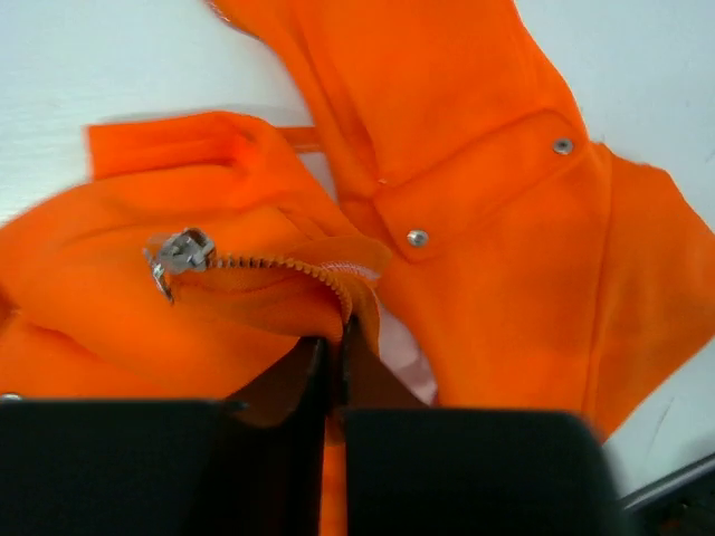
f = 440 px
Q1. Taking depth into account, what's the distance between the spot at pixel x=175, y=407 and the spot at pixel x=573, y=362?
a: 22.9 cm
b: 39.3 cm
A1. b

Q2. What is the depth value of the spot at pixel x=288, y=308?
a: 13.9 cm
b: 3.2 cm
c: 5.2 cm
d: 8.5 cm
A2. a

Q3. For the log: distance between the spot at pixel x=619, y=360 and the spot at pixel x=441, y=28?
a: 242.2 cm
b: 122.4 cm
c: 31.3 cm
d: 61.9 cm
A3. c

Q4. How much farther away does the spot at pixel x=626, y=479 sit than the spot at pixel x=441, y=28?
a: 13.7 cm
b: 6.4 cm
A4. a

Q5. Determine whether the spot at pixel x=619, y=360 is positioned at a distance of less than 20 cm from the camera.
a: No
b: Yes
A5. a

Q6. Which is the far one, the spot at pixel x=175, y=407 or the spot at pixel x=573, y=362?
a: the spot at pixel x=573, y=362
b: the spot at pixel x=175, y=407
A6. a

